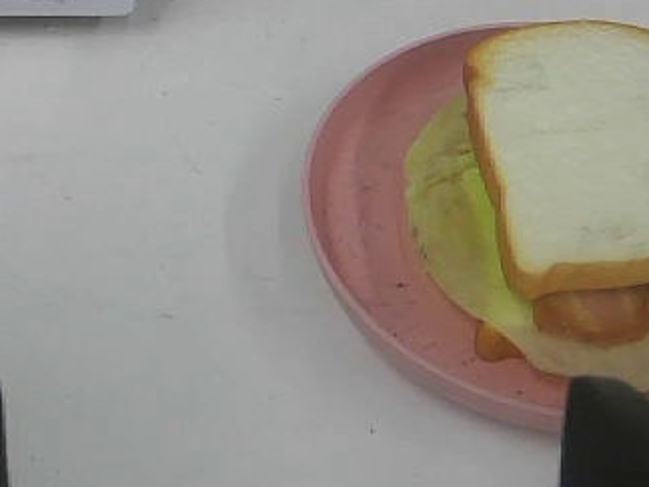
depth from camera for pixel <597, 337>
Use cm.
around 37.9 cm
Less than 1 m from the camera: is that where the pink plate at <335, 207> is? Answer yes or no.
yes
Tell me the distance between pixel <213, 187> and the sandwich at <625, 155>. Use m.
around 0.183 m
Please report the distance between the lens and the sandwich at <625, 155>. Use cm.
around 40.3 cm
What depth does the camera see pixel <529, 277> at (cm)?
around 37.1 cm
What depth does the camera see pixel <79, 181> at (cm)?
around 46.7 cm
